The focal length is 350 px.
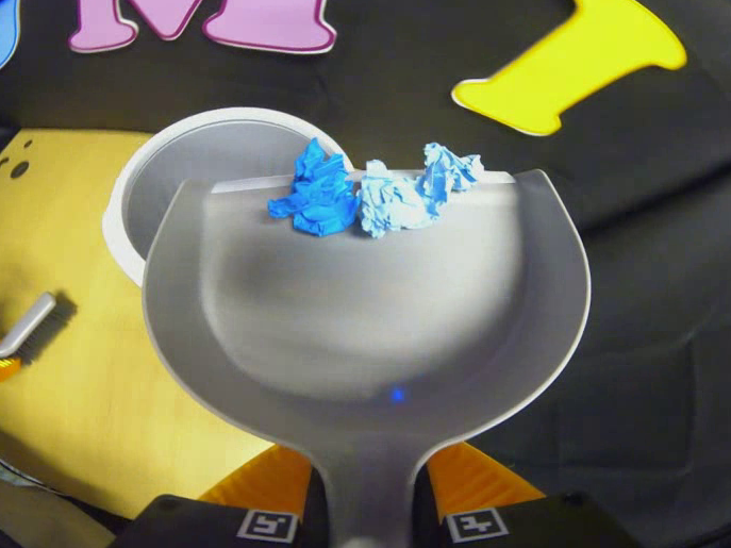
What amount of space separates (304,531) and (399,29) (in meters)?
0.37

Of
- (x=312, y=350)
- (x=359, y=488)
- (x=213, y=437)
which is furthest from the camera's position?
(x=213, y=437)

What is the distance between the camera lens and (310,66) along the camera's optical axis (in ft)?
0.95

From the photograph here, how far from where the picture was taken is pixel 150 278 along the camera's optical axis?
137mm

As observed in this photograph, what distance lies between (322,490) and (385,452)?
0.097ft

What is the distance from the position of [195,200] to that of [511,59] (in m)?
0.30

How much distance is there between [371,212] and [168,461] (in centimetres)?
43.6

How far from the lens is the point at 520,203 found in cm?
18.5

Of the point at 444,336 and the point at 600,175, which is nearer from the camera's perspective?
the point at 444,336

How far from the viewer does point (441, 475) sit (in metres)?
0.09

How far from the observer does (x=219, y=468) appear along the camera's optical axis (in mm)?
345

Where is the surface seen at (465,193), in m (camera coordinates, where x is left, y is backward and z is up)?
(-0.058, -0.187, 0.053)

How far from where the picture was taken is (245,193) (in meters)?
0.19

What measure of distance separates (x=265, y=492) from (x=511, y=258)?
169mm

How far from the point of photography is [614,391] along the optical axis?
502 millimetres

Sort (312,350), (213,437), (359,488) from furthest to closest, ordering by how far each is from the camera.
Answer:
1. (213,437)
2. (312,350)
3. (359,488)

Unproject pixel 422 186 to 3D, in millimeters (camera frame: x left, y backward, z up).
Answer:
(-31, -177, 54)

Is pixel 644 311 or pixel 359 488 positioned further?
pixel 644 311

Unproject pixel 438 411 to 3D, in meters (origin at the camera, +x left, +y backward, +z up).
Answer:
(-0.032, -0.135, -0.068)

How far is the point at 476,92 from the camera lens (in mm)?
290

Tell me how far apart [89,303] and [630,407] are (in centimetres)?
96.2

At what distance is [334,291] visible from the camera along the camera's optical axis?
0.569ft

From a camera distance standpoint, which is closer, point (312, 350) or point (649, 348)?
point (312, 350)
